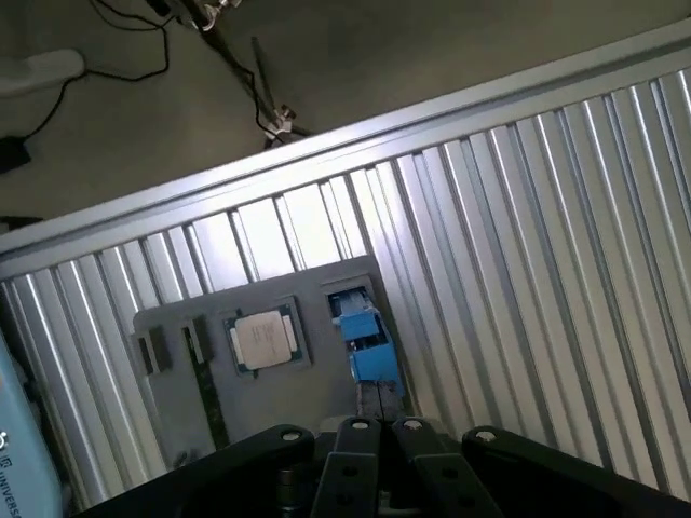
Do you think the spot at [520, 394] or the blue carrier @ [365, 342] is closer to the camera?
Options: the blue carrier @ [365, 342] | the spot at [520, 394]
the blue carrier @ [365, 342]
Not the pixel distance, the real one: how far is the small square silver CPU chip @ [263, 340] from the blue carrier @ [365, 342]?
Options: 0.435m | 0.262m | 0.157m | 0.095m
0.157m
How much farther away does the spot at [582, 35] sit than the small square silver CPU chip @ [263, 340]?
Options: 1.370m | 0.252m | 0.443m | 0.779m
0.779m
The spot at [661, 56] is it farther from camera than the spot at [120, 59]?
Options: No | Yes
No
What distance separates the spot at [572, 417] from the camera?
Options: 0.352m | 0.173m
0.352m
How far away does the spot at [486, 218] sit from the point where this was shot?
Options: 0.351m | 0.634m
0.351m
